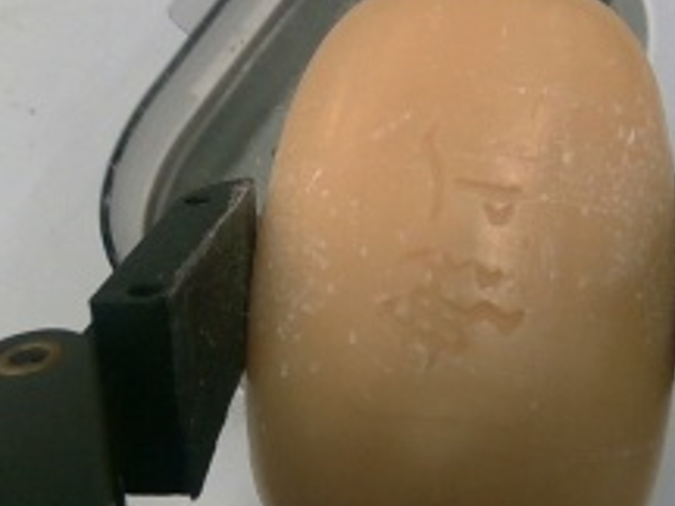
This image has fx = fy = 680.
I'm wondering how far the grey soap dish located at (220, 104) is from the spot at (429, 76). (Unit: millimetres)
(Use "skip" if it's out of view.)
83
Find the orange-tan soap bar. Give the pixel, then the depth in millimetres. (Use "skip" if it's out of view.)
(460, 292), 79 mm
